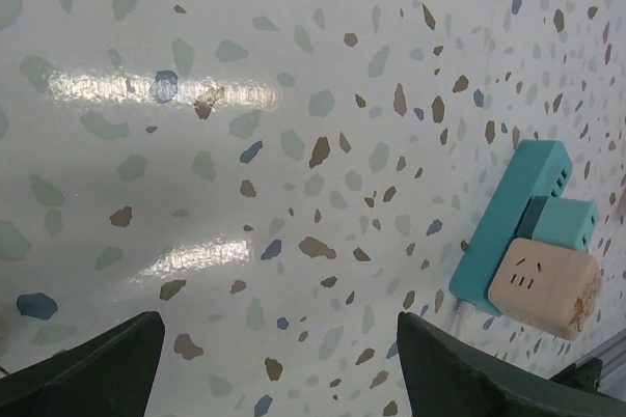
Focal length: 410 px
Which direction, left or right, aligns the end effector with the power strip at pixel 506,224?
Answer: right
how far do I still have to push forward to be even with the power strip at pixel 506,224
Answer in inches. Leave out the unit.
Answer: 6.3
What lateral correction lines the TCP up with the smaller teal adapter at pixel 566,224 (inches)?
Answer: 8.3 right
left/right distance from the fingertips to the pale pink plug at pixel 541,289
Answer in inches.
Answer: 7.2 right
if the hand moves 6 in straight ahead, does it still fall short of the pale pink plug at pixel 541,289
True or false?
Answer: false
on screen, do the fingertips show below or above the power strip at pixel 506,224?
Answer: below
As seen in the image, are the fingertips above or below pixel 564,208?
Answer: below
